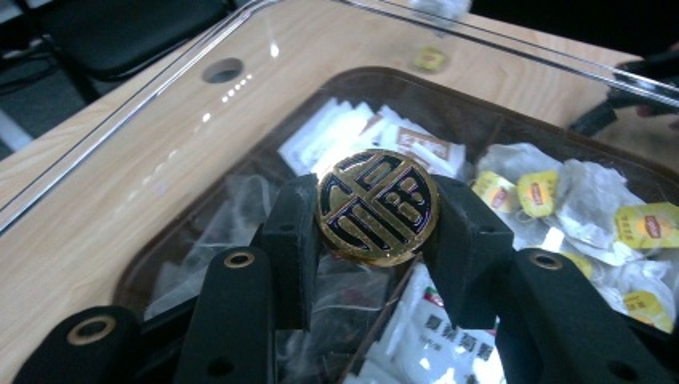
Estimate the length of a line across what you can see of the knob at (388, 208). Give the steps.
Actual size ≈ 3.3 cm
Edges: (318, 192), (438, 221)
Apparent size = √((438 - 318)² + (221 - 192)²) = 123 px
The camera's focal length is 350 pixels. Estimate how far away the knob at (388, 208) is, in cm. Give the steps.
Distance from the camera = focal length · actual size / apparent size = 350 · 3.3 / 123 = 9.4 cm
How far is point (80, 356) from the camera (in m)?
0.05
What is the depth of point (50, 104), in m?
1.34
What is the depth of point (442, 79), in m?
0.36
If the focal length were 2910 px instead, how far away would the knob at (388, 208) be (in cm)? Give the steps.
Distance from the camera = focal length · actual size / apparent size = 2910 · 3.3 / 123 = 78.1 cm
